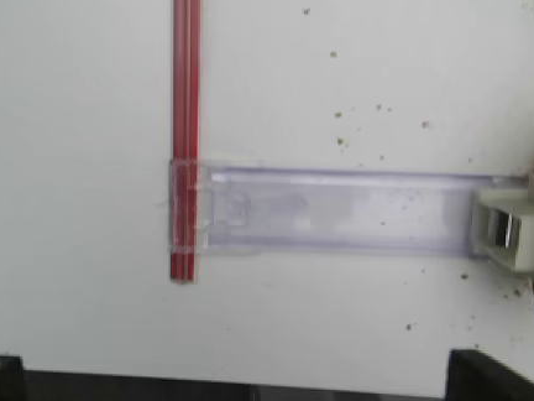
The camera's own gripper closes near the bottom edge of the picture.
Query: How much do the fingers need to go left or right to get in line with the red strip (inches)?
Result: 0.8 in left
